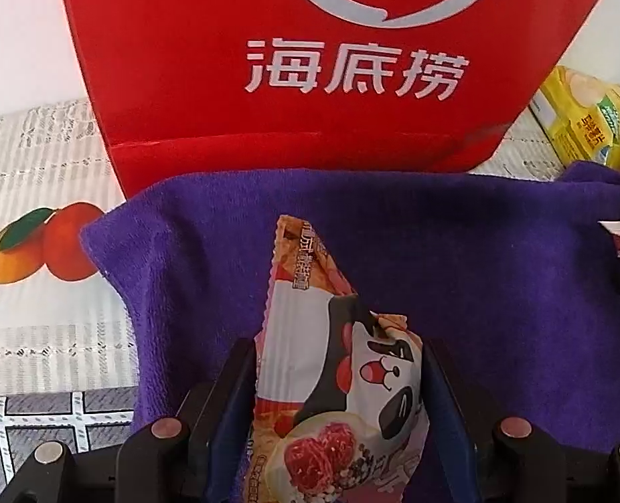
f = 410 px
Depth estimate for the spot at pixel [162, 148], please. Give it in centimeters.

I'd say 17.6 cm.

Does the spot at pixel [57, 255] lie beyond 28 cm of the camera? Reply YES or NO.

NO

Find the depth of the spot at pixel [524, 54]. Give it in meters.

Roughly 0.156 m.

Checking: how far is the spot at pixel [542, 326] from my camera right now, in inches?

Its depth is about 8.0 in.

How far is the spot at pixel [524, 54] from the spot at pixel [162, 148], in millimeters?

Straight line: 173 mm.

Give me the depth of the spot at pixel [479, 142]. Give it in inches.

Its depth is about 8.5 in.

